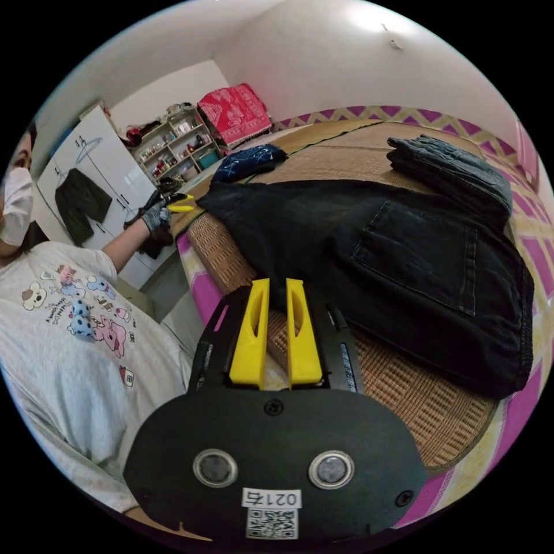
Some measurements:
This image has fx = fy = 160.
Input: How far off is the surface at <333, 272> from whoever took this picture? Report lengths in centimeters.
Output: 20.7
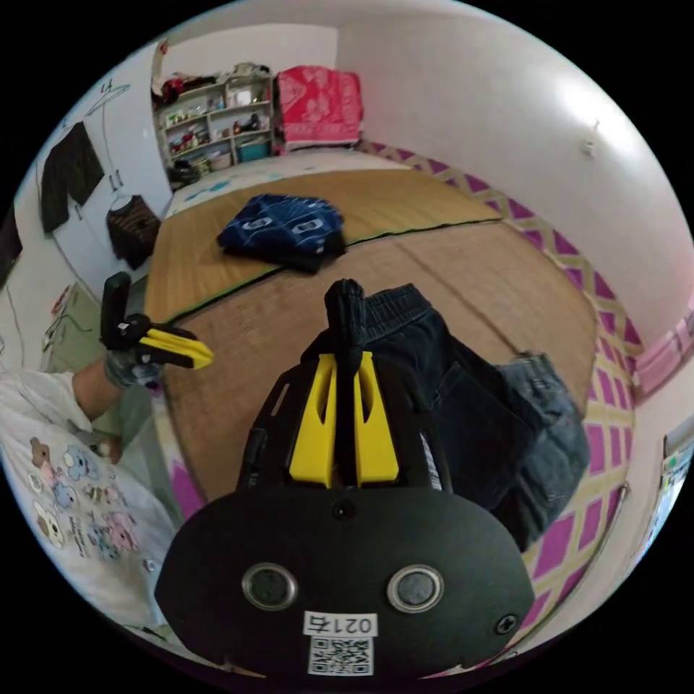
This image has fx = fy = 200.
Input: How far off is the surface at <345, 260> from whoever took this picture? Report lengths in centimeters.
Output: 50.2
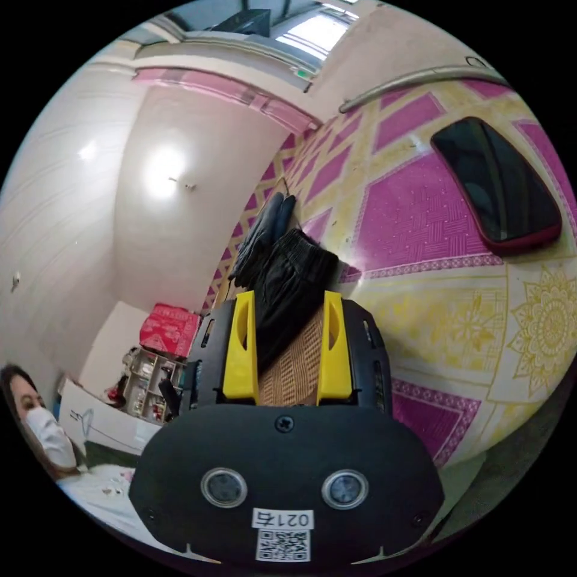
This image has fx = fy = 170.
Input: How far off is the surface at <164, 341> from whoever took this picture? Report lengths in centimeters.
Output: 272.1
